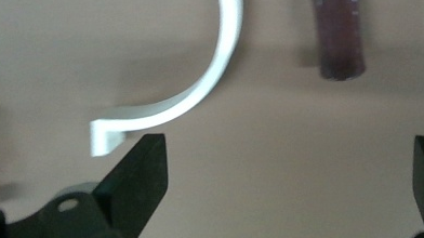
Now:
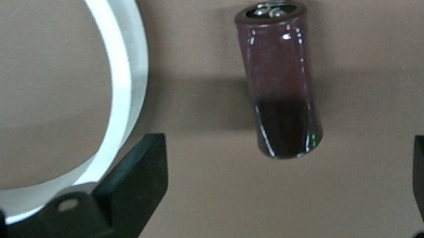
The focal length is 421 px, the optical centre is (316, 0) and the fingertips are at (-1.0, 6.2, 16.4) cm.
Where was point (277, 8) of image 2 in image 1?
out of view
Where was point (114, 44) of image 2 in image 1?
out of view
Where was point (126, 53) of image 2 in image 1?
[233, 0]
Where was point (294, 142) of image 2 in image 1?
[347, 68]
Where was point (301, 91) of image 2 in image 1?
[353, 33]
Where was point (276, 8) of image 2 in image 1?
out of view
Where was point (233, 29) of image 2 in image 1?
out of view
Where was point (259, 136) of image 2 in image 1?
[321, 67]
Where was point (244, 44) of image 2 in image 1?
out of view
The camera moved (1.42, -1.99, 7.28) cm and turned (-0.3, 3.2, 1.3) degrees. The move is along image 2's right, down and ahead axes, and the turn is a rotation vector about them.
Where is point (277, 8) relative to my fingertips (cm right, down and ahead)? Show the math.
Match in image 1: out of view, so can't triangulate
Depth by eye ≈ 17.6 cm
Right of the camera = (x − centre x) × depth / focal length = (277 − 316) × 17.6 / 421 = -1.6 cm
Down from the camera = (y − centre y) × depth / focal length = (8 − 0) × 17.6 / 421 = 0.3 cm
From the fingertips = (right, down, depth) − fingertips = (-1.6, 0.3, 17.6) − (-1.0, 6.2, 16.4) = (-0.6, -5.9, 1.2) cm
Would the fingertips close on that exact spot? no
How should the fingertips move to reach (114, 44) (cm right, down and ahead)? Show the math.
Match in image 1: out of view, so can't triangulate
Depth by eye ≈ 16.3 cm
Right of the camera = (x − centre x) × depth / focal length = (114 − 316) × 16.3 / 421 = -7.8 cm
Down from the camera = (y − centre y) × depth / focal length = (44 − 0) × 16.3 / 421 = 1.7 cm
From the fingertips = (right, down, depth) − fingertips = (-7.8, 1.7, 16.3) − (-1.0, 6.2, 16.4) = (-6.8, -4.5, -0.1) cm
Would the fingertips close on that exact spot? no
